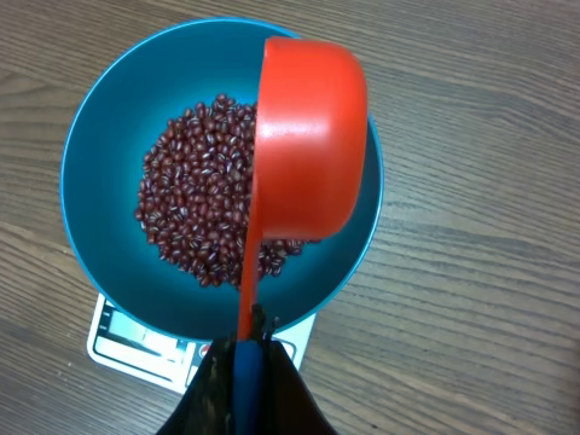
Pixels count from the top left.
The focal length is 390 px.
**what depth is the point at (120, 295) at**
0.199m

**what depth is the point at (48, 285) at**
0.296m

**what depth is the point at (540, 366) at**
0.288m

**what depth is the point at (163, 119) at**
0.253m

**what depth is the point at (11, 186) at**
0.303m

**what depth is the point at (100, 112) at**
0.211m

